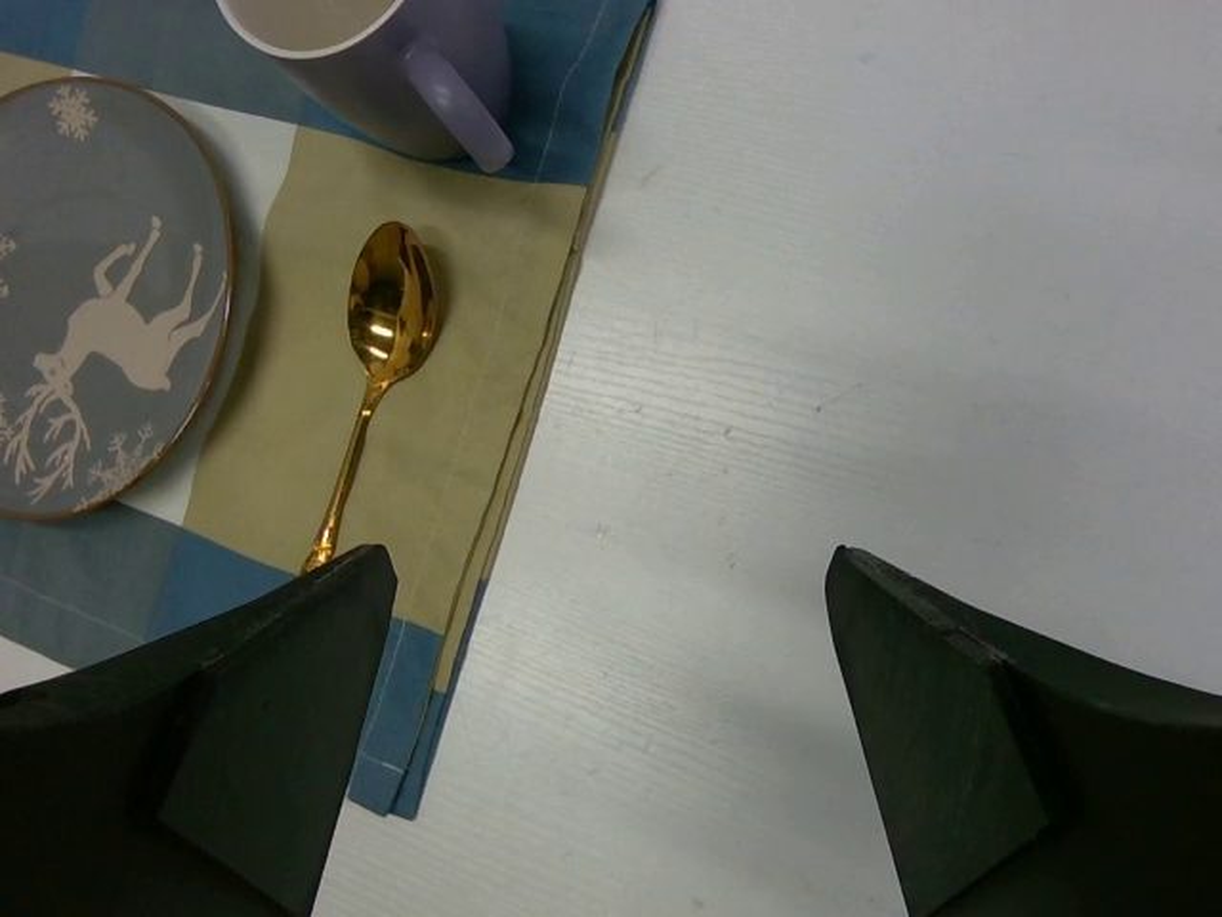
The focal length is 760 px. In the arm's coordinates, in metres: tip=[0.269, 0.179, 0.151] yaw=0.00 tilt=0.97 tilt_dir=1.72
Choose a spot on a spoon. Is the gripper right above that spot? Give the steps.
Spoon: pixel (392, 300)
Going straight down, the gripper lands at: (693, 544)
Gap right in the image ≈ -0.117 m
Gap up in the image ≈ 0.098 m
Image right, in the arm's axes = (cos(yaw), sin(yaw)) = (cos(0.00), sin(0.00)) = (1.000, 0.000)
Image up, in the arm's axes = (-sin(yaw), cos(yaw)) = (0.000, 1.000)
Move = gap right × image right + gap up × image up = -0.117 × (1.000, 0.000) + 0.098 × (0.000, 1.000) = (-0.117, 0.098) m
Goal = tip + move = (0.269, 0.179) + (-0.117, 0.098) = (0.152, 0.277) m
Length of the move = √((-0.117)² + 0.098²) = 0.153 m
Lined up (within 0.02 m)? 0.153 ≥ 0.02, so no
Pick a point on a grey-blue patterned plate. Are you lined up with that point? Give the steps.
Grey-blue patterned plate: pixel (117, 237)
Going straight down, the gripper lands at: (693, 544)
Gap right in the image ≈ -0.273 m
Gap up in the image ≈ 0.147 m
Image right, in the arm's axes = (cos(yaw), sin(yaw)) = (cos(0.00), sin(0.00)) = (1.000, 0.000)
Image up, in the arm's axes = (-sin(yaw), cos(yaw)) = (0.000, 1.000)
Move = gap right × image right + gap up × image up = -0.273 × (1.000, 0.000) + 0.147 × (0.000, 1.000) = (-0.273, 0.147) m
Goal = tip + move = (0.269, 0.179) + (-0.273, 0.147) = (-0.004, 0.326) m
Length of the move = √((-0.273)² + 0.147²) = 0.310 m
Lined up (within 0.02 m)? 0.310 ≥ 0.02, so no
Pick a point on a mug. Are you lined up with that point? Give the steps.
Mug: pixel (413, 71)
Going straight down, the gripper lands at: (693, 544)
Gap right in the image ≈ -0.076 m
Gap up in the image ≈ 0.152 m
Image right, in the arm's axes = (cos(yaw), sin(yaw)) = (cos(0.00), sin(0.00)) = (1.000, 0.000)
Image up, in the arm's axes = (-sin(yaw), cos(yaw)) = (0.000, 1.000)
Move = gap right × image right + gap up × image up = -0.076 × (1.000, 0.000) + 0.152 × (0.000, 1.000) = (-0.076, 0.152) m
Goal = tip + move = (0.269, 0.179) + (-0.076, 0.152) = (0.193, 0.331) m
Length of the move = √((-0.076)² + 0.152²) = 0.170 m
Lined up (within 0.02 m)? 0.170 ≥ 0.02, so no
